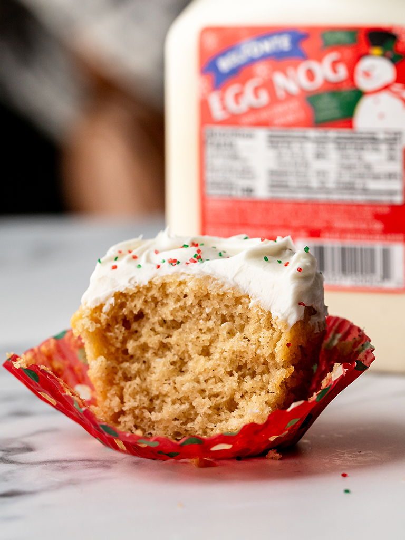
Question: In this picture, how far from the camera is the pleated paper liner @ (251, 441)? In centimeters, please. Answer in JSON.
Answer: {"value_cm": 32.2}

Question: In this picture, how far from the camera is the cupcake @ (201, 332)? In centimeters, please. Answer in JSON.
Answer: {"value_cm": 34.1}

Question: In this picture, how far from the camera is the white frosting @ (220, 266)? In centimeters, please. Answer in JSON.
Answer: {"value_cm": 33.5}

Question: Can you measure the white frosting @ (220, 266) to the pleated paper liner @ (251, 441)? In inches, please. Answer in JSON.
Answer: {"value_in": 2.0}

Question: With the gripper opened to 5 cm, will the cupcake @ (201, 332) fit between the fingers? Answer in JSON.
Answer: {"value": false}

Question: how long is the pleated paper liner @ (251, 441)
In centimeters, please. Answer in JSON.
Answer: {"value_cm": 10.2}

